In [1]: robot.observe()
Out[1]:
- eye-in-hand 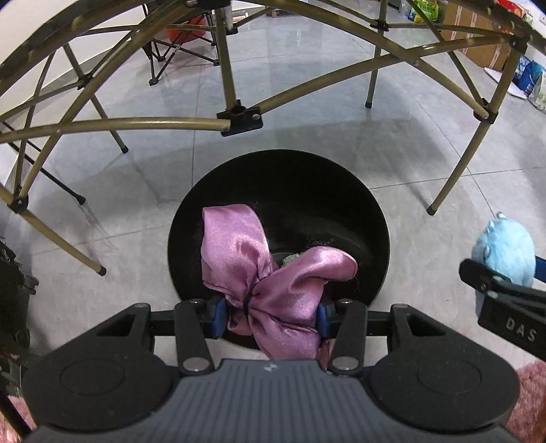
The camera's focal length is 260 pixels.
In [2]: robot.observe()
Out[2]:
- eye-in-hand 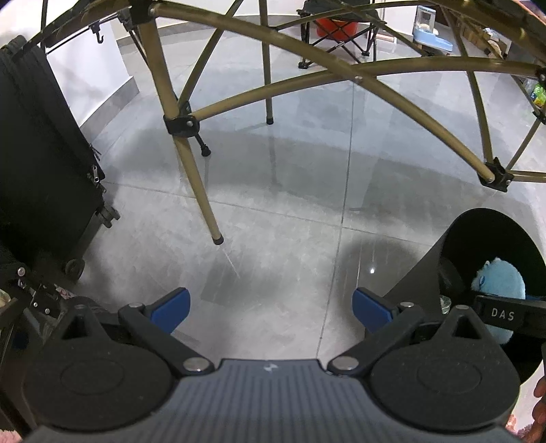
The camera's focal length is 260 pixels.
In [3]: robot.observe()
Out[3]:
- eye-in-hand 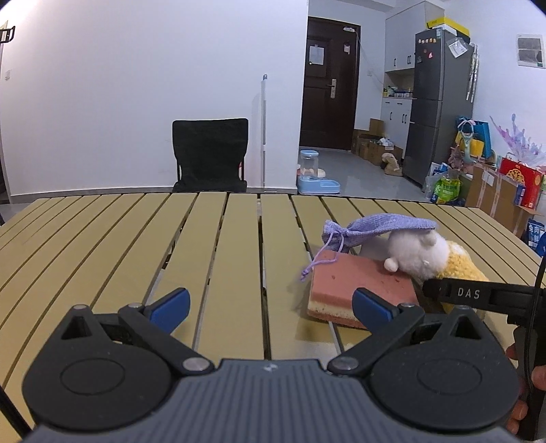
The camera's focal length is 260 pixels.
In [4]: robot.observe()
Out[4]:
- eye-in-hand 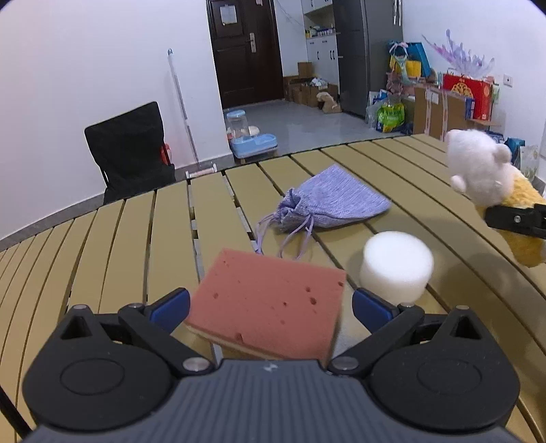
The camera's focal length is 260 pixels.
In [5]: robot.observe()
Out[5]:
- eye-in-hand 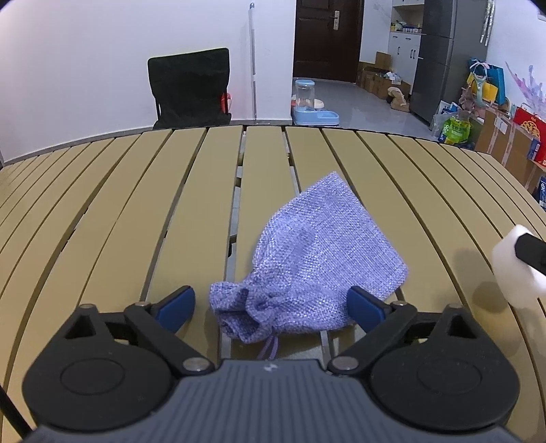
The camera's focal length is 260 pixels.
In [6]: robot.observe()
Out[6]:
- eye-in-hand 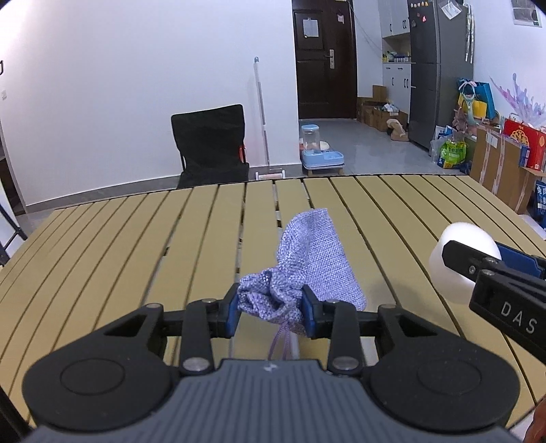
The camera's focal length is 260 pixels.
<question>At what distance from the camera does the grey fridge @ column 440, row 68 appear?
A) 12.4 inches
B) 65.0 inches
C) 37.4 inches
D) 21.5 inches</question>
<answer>B</answer>
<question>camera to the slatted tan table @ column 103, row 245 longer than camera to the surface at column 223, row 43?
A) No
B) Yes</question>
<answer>A</answer>
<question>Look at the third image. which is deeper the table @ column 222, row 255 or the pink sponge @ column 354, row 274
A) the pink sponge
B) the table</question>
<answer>B</answer>
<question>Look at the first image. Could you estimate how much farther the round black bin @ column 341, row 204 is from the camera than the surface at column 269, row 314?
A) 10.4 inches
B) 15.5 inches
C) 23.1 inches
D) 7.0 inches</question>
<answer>D</answer>
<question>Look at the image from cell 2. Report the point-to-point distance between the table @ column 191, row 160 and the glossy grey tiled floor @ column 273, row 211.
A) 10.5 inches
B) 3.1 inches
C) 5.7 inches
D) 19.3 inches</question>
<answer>A</answer>
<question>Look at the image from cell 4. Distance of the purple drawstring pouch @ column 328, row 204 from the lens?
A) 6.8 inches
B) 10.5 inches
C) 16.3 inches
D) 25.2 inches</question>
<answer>B</answer>
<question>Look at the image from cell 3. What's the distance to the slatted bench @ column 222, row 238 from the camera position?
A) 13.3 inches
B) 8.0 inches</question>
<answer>A</answer>
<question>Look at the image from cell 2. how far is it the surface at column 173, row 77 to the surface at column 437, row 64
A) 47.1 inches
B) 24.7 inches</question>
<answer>A</answer>
